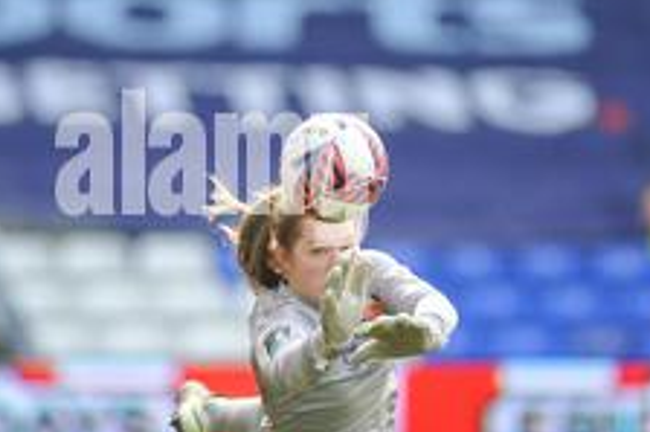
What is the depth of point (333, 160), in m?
6.04
